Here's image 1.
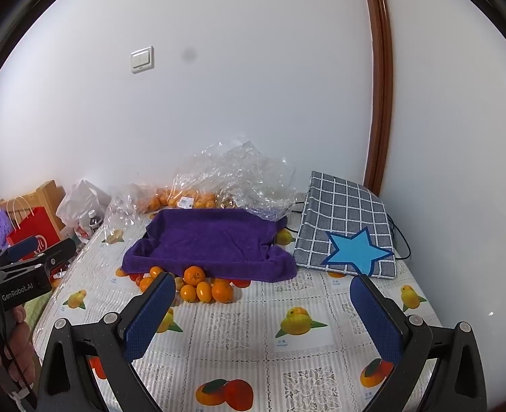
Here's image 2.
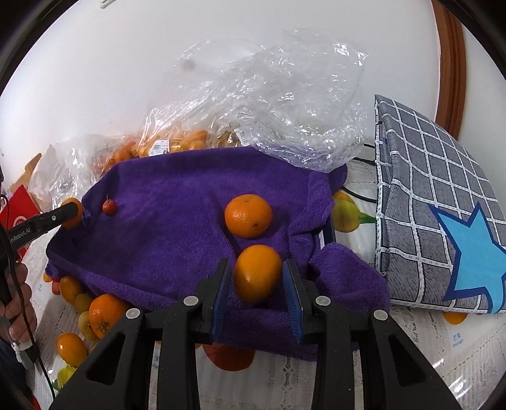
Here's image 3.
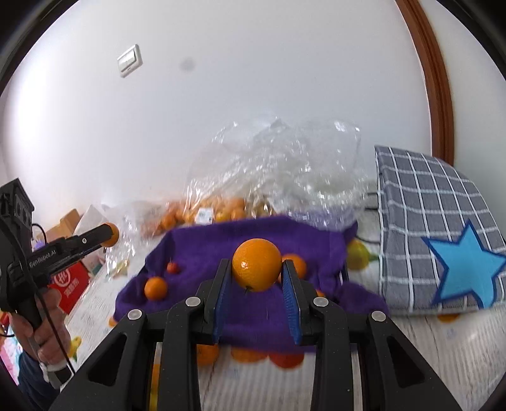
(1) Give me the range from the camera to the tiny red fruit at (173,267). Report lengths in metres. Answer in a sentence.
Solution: The distance between the camera and the tiny red fruit at (173,267) comes out to 0.313 meters.
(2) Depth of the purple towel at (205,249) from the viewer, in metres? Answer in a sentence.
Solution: From the lens, the purple towel at (205,249) is about 0.361 meters away.
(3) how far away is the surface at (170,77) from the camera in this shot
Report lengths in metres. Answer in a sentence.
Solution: In camera coordinates, the surface at (170,77) has a depth of 0.381 meters.
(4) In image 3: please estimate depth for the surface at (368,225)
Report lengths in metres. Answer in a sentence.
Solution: The distance between the camera and the surface at (368,225) comes out to 0.294 meters.
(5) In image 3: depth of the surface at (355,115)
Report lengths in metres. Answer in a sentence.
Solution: The surface at (355,115) lies at roughly 0.380 meters from the camera.
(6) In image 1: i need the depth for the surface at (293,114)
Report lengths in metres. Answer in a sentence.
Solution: The scene depth at the surface at (293,114) is 0.619 meters.
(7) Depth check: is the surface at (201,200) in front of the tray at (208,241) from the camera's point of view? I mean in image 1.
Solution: no
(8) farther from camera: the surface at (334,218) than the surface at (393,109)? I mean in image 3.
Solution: no
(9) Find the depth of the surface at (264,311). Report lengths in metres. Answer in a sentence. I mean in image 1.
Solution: In camera coordinates, the surface at (264,311) has a depth of 0.333 meters.
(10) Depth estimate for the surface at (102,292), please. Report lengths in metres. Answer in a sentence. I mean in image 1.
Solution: The distance between the camera and the surface at (102,292) comes out to 0.350 meters.
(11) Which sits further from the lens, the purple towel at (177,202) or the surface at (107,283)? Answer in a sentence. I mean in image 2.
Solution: Out of the surface at (107,283) and the purple towel at (177,202), the one further from the camera is the purple towel at (177,202).
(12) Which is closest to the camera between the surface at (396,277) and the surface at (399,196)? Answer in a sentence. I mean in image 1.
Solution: Weighing the surface at (396,277) against the surface at (399,196) for camera distance, the nearer is the surface at (396,277).
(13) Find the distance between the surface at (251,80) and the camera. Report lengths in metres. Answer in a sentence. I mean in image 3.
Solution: Seen from the camera, the surface at (251,80) lies at a depth of 0.376 meters.
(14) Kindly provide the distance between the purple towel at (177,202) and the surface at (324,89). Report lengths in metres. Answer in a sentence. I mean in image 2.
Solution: The distance separating the purple towel at (177,202) and the surface at (324,89) is roughly 0.228 meters.
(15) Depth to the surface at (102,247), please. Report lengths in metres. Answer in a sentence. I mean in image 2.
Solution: In camera coordinates, the surface at (102,247) has a depth of 0.180 meters.
